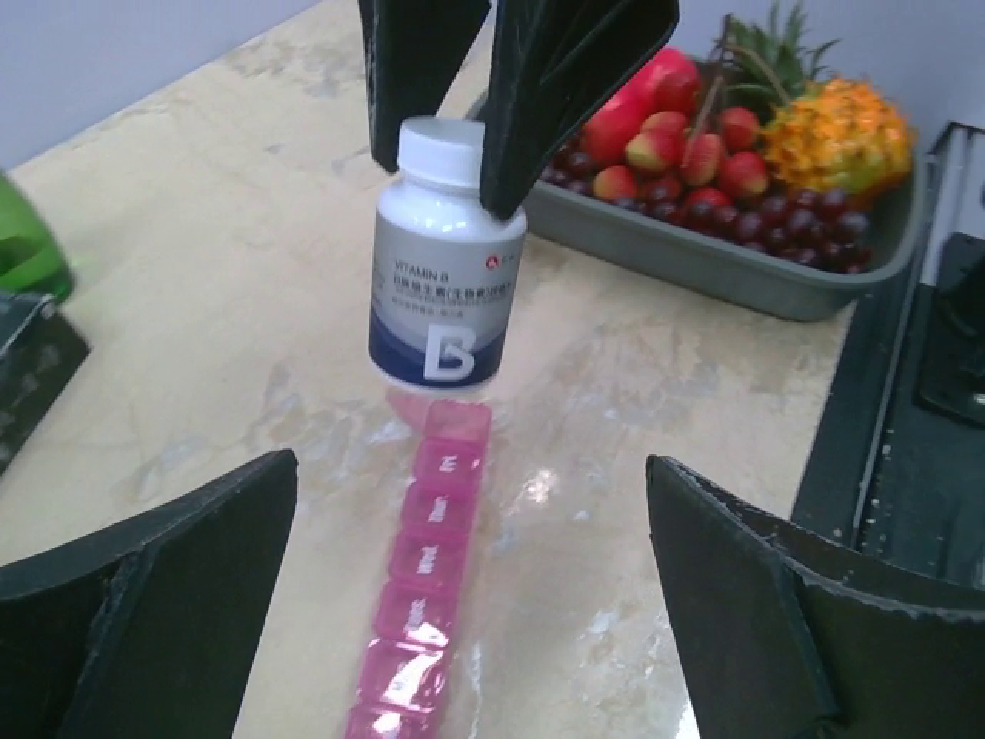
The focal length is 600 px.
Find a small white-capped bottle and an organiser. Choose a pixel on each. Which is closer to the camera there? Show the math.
Small white-capped bottle: pixel (447, 257), depth ≈ 18.2 cm
Organiser: pixel (402, 684), depth ≈ 27.8 cm
Comparison: 18.2 < 27.8
Closer: small white-capped bottle
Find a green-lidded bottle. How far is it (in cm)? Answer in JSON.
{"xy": [33, 260], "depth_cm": 41.5}
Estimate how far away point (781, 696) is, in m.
0.079
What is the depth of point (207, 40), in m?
0.654
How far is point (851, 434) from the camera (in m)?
0.400
